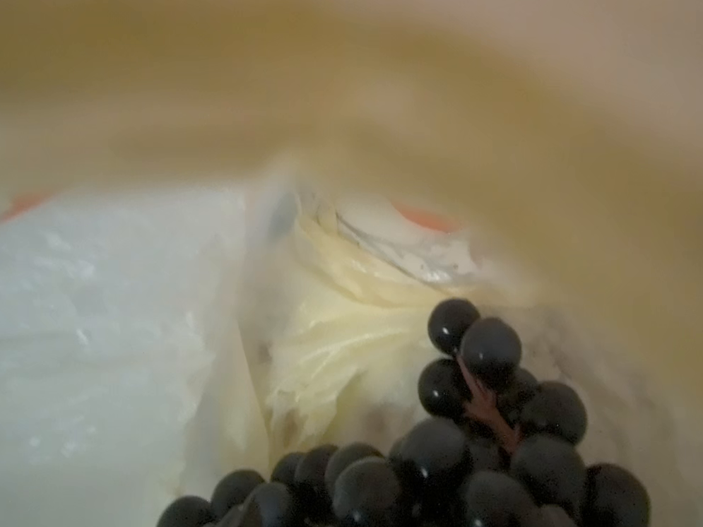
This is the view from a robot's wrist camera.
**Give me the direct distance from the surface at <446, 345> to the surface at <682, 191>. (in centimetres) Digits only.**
10

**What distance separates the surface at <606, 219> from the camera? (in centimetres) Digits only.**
16

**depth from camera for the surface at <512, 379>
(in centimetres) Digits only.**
12

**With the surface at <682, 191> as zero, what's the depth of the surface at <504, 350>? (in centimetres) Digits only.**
-4

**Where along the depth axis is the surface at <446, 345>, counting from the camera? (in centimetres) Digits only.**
13

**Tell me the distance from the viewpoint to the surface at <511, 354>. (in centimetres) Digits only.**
12

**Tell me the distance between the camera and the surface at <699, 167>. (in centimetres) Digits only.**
15

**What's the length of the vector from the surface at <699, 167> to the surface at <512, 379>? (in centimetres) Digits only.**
10

